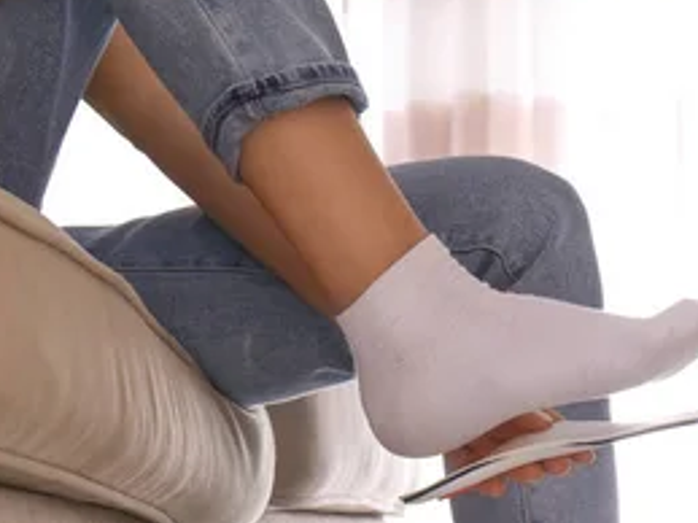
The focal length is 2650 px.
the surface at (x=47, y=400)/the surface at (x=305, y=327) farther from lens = The surface at (x=305, y=327).
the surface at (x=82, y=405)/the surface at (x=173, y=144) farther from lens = The surface at (x=173, y=144).
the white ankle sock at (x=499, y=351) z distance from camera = 164 centimetres.
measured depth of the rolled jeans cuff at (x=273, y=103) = 161 centimetres.
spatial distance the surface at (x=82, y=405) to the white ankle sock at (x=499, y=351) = 26 centimetres.
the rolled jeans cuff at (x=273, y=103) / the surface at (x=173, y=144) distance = 39 centimetres.
